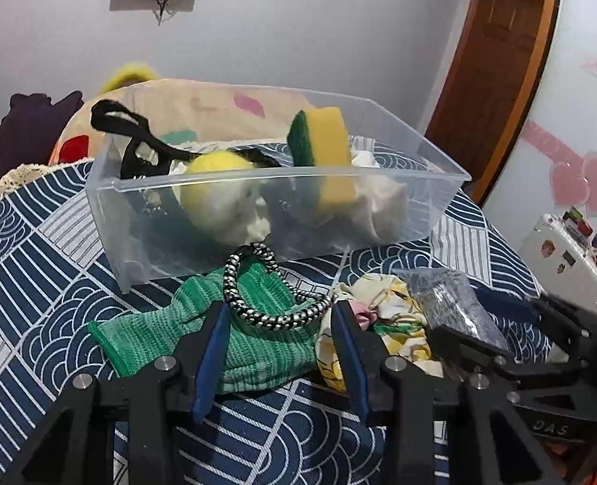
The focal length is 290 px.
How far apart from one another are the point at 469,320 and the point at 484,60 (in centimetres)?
231.0

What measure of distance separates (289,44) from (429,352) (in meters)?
1.649

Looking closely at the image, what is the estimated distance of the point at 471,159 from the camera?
1791 mm

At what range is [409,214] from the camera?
0.678 ft

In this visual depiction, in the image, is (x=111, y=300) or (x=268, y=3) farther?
(x=268, y=3)

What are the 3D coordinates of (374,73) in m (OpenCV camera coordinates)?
(0.528, -1.138, 1.668)

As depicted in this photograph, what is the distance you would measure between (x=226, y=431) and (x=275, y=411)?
0.026 meters

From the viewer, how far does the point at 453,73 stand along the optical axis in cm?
176.1

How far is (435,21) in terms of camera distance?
1.501 m

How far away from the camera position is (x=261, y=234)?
6.31 inches

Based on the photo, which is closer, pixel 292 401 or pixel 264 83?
pixel 292 401

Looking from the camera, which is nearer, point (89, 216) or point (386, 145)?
point (89, 216)

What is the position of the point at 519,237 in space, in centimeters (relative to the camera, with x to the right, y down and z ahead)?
(102.7, -1.6, 104.5)

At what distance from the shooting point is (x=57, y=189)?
19.3 centimetres

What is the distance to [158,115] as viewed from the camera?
1.758 feet

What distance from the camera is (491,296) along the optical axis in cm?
18.2

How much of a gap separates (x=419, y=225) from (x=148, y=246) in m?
0.199

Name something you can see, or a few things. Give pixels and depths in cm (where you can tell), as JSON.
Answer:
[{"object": "yellow-green sponge", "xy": [326, 144], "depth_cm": 17.2}, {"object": "green knit cloth", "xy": [176, 322], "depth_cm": 11.7}, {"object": "wooden door", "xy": [497, 55], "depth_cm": 136.4}, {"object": "braided black-and-white cord ring", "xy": [268, 313]}, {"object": "black strap", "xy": [122, 125], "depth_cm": 13.1}, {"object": "beige pillow", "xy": [197, 102], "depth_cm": 60.2}]
